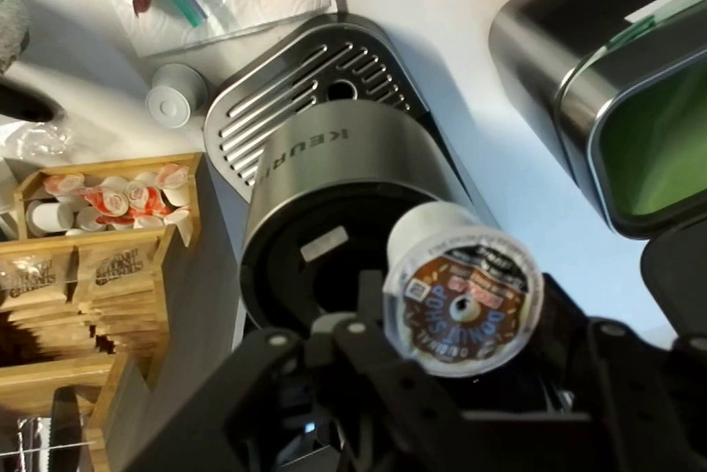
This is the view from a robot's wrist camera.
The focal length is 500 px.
Moving the small whitish cup located at (x=49, y=215) horizontally to reach the coffee pod located at (x=462, y=291): right or left? Return JSON. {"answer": "right"}
What horizontal direction, left or right, takes the coffee pod located at (x=462, y=291) to the paper towel located at (x=160, y=31) in this picture? Return JSON. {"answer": "left"}
Suppose the coffee pod located at (x=462, y=291) doesn't move. Would the paper towel located at (x=160, y=31) have to travel farther from the camera or closer to the camera to reach it? Return JSON. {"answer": "closer"}
With the gripper camera view in mind, would the coffee pod located at (x=462, y=291) be narrower than 2 cm? Return JSON. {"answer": false}
depth check: moving the coffee pod located at (x=462, y=291) to the small whitish cup located at (x=49, y=215), does it go closer to the camera or farther from it? Return JSON. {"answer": "farther"}
Tell me whether the paper towel located at (x=160, y=31) needs to go down or up in the image to reach the coffee pod located at (x=462, y=291). Return JSON. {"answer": "down"}
Should the small whitish cup located at (x=49, y=215) go down or up in the frame in order to reach the paper towel located at (x=160, y=31)? Return JSON. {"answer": "up"}
